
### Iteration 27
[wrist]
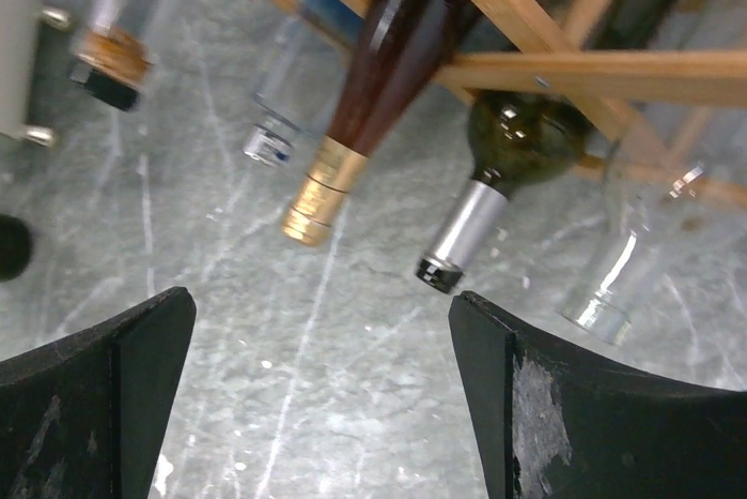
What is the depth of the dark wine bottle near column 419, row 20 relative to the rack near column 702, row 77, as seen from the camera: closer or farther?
farther
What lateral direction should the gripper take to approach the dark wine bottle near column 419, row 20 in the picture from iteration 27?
right

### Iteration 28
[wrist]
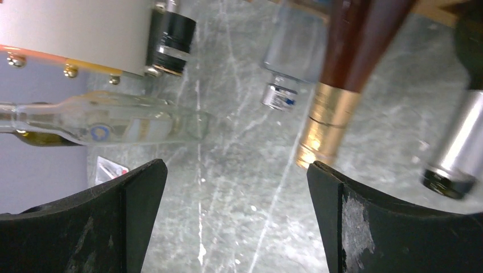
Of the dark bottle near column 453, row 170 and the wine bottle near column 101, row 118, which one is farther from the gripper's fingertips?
the wine bottle
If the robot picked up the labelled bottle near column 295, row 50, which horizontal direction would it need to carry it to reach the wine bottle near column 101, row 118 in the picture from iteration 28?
left
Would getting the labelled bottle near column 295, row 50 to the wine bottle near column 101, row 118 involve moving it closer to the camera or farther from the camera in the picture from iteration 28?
farther
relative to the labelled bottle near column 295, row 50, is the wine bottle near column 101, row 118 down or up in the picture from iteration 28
down
